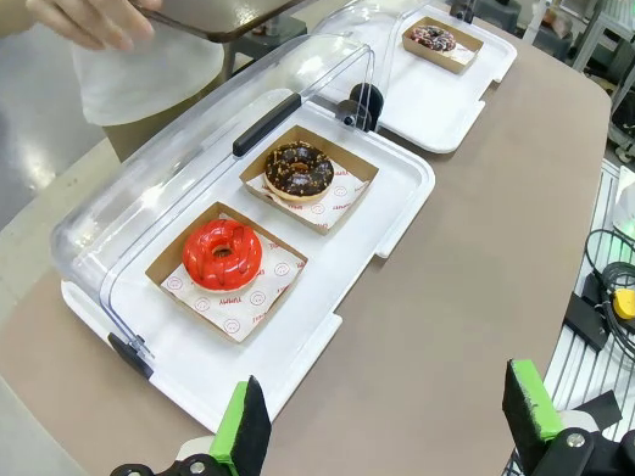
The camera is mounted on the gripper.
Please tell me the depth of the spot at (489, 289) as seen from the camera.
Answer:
Its depth is about 54.7 centimetres.
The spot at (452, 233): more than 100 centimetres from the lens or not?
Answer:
no
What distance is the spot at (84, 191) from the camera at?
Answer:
The depth is 166.6 centimetres.
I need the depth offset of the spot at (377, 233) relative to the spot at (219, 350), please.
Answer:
It's 9.8 centimetres deeper.
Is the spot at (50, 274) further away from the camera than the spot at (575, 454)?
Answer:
yes
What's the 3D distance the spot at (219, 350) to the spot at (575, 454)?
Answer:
It's about 43.2 centimetres.
